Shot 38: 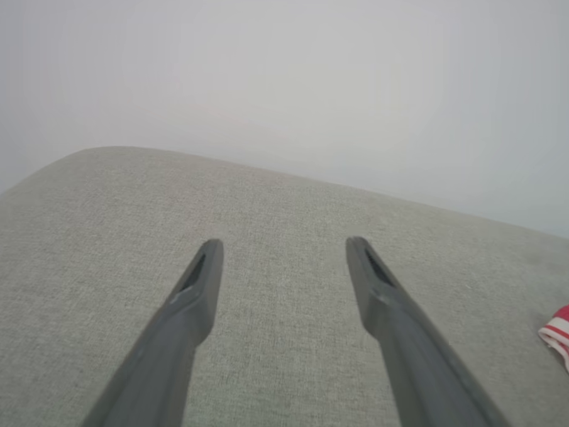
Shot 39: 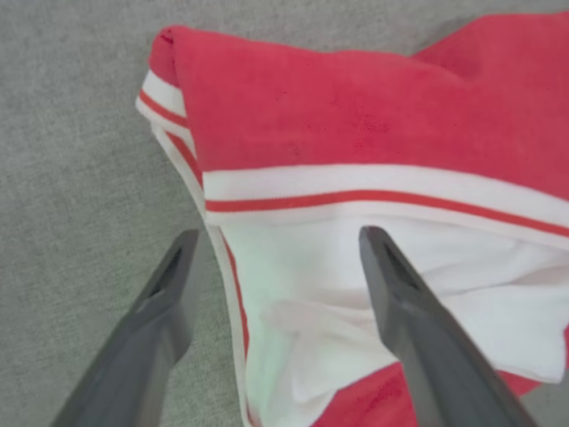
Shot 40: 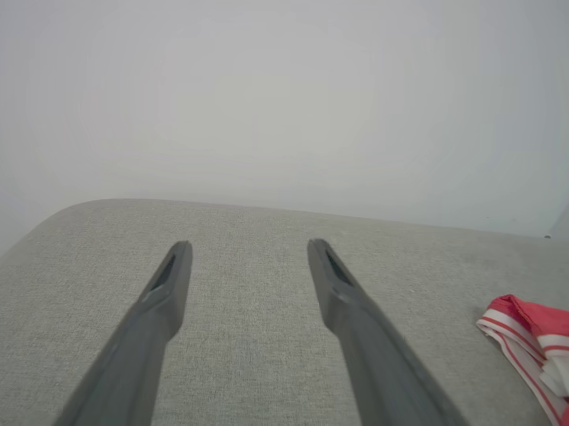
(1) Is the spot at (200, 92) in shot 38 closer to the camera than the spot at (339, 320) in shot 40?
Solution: nope
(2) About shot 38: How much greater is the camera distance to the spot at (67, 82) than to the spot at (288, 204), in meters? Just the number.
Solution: 0.16
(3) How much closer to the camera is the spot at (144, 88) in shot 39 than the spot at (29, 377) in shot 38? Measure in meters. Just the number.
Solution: 0.03
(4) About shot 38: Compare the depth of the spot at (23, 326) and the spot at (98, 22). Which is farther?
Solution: spot at (98, 22)
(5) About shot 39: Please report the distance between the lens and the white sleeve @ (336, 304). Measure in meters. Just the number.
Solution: 0.14
